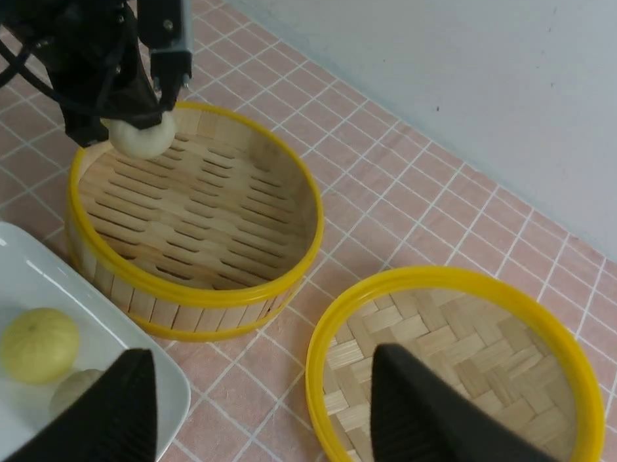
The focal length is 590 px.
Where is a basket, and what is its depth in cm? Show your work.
Position in the image: (195, 221)
Endpoints: (86, 278), (308, 172)
Size in the image = √((308 - 86)² + (278 - 172)²) = 246 px
Physical size ≈ 22.5 cm
Depth = focal length × physical size / size in the image = 590 × 22.5 / 246 = 54.0 cm
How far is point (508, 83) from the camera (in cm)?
66.2
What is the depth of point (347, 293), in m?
0.534
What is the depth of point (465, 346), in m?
0.513
